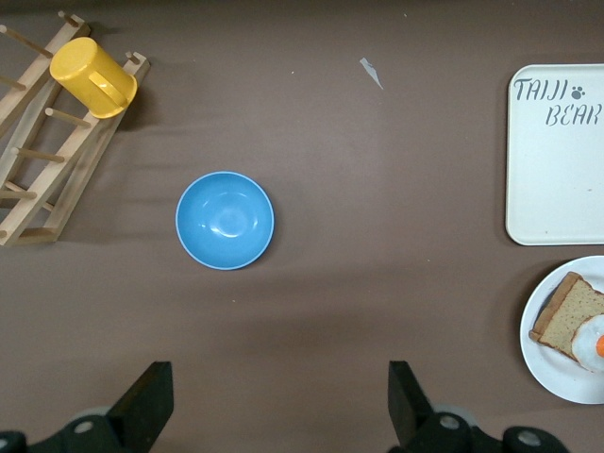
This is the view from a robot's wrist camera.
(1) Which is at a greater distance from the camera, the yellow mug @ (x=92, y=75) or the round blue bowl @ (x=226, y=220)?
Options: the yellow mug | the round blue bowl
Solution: the round blue bowl
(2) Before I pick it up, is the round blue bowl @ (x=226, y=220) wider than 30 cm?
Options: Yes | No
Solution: No
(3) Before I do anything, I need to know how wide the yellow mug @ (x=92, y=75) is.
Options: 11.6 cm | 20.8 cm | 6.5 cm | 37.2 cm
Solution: 6.5 cm
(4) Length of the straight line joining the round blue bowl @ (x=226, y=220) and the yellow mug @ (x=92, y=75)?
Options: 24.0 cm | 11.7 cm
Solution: 24.0 cm
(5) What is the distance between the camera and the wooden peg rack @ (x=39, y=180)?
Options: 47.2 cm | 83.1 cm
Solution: 47.2 cm
